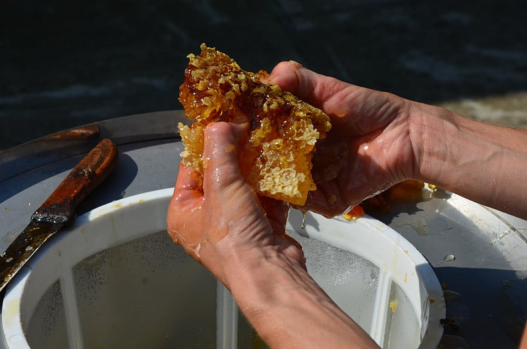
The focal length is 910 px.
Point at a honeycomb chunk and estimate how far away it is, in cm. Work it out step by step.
Pixel: (266, 121)
Endpoints: (187, 67), (315, 184)
Size in the image = sqrt((315 - 187)**2 + (184 - 67)**2) = 173 px
True size ~ 14.8 cm
Depth = focal length * true size / size in the image = 910 * 14.8 / 173 = 77.8 cm
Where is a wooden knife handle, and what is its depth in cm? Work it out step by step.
Pixel: (78, 184)
Endpoints: (45, 220), (114, 145)
Size in the image = sqrt((114 - 45)**2 + (220 - 145)**2) = 102 px
True size ~ 10.2 cm
Depth = focal length * true size / size in the image = 910 * 10.2 / 102 = 91.0 cm
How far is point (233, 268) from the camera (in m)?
0.723
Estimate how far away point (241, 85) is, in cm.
78.8
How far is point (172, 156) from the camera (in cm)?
98.9
